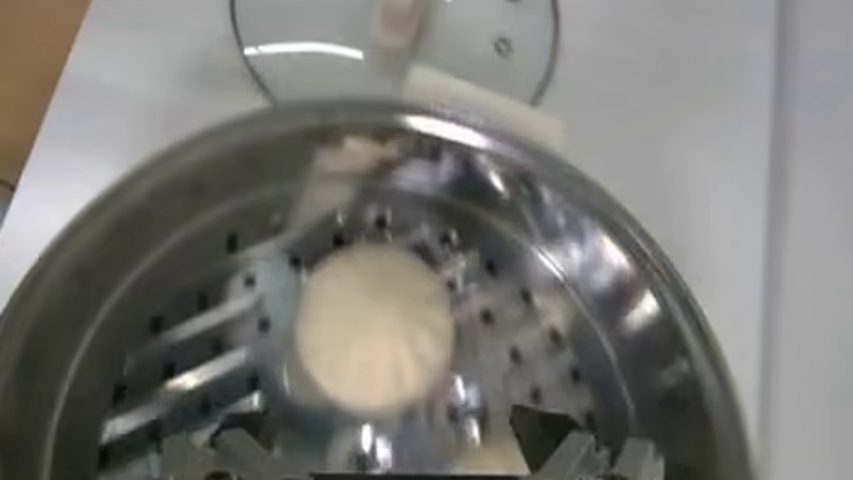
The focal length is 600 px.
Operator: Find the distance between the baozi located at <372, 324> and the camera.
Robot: Approximately 26.2 cm
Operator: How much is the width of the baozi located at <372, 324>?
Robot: Approximately 7.2 cm
